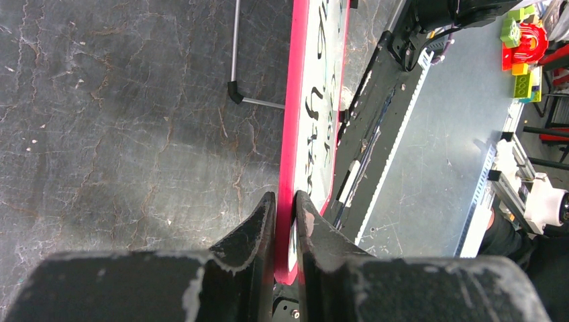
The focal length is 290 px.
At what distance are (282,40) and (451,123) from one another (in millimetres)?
434

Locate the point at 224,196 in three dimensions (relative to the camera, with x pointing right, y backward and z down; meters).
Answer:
(-0.074, -0.333, 0.039)

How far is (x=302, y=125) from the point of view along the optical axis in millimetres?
132

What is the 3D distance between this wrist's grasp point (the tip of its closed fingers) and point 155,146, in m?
0.19

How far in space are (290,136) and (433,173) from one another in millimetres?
546

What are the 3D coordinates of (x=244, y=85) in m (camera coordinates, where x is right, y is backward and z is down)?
(-0.051, -0.332, -0.088)

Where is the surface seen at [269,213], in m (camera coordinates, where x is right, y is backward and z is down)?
(-0.008, -0.113, 0.020)

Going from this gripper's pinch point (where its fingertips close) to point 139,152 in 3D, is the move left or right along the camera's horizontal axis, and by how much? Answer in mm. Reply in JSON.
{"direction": "left", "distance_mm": 142}

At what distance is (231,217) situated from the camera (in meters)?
0.34

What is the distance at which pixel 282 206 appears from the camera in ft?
0.41

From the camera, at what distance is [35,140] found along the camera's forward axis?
9.19 inches

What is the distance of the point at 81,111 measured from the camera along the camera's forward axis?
0.815 ft

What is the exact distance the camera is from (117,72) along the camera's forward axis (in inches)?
10.24

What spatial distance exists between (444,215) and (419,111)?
250 mm

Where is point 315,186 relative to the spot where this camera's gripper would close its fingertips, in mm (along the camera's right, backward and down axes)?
(19, -40, -3)

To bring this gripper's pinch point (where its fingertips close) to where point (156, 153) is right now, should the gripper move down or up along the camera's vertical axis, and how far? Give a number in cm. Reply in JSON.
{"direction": "up", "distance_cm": 2.7}

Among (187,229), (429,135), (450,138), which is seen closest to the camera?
(187,229)

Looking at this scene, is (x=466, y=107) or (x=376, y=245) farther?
(x=466, y=107)

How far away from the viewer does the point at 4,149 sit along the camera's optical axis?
0.22 m

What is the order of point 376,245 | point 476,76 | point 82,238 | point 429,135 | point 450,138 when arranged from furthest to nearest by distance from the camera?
point 476,76 → point 450,138 → point 429,135 → point 376,245 → point 82,238

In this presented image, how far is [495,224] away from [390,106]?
0.65 m

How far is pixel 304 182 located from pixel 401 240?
46.7 cm

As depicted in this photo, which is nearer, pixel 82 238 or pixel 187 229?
pixel 82 238

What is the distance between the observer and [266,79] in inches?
13.67

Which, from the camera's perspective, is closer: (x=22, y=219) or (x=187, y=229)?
(x=22, y=219)

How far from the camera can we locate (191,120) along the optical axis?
0.30 m

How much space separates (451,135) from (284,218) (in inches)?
23.66
